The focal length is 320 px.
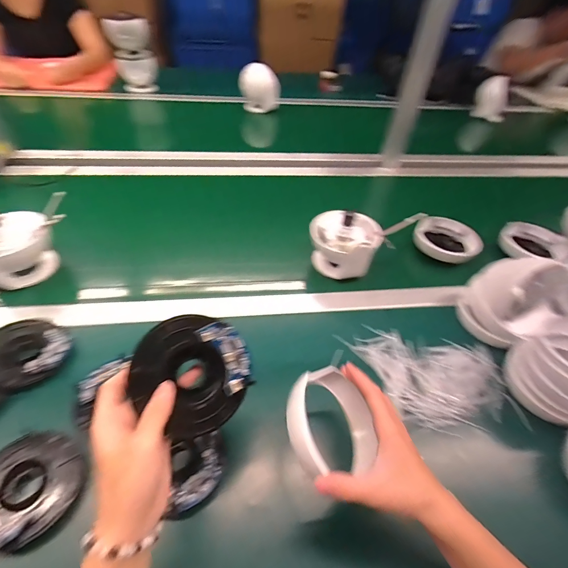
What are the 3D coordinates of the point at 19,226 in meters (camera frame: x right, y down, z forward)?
(-0.422, -0.091, 0.510)

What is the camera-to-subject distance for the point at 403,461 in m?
0.27

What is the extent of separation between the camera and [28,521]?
0.993 ft

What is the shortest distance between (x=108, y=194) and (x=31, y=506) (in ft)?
2.85

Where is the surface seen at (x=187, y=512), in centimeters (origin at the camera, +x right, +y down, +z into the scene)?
(-9.6, 22.7, 31.8)

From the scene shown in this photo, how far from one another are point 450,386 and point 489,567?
223mm

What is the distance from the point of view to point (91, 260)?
3.369 ft

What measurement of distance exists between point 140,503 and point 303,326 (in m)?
0.32

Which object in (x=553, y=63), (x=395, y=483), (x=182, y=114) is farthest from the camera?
(x=553, y=63)

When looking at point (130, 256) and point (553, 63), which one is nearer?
point (130, 256)

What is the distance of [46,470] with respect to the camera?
1.117ft

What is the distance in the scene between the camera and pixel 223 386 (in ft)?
0.92

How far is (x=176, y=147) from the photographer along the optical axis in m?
1.36

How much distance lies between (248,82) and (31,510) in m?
1.19

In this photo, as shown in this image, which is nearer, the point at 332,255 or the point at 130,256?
the point at 332,255

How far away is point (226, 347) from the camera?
0.943 ft

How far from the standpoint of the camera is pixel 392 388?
442 millimetres

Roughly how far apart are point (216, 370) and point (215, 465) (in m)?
0.13

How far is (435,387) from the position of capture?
0.45 meters

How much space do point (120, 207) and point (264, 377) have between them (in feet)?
2.59

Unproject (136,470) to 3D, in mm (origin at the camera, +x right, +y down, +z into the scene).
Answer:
(-102, 130, 221)

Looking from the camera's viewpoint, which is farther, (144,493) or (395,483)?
(395,483)

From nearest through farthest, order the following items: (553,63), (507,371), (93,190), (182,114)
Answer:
(507,371), (93,190), (182,114), (553,63)
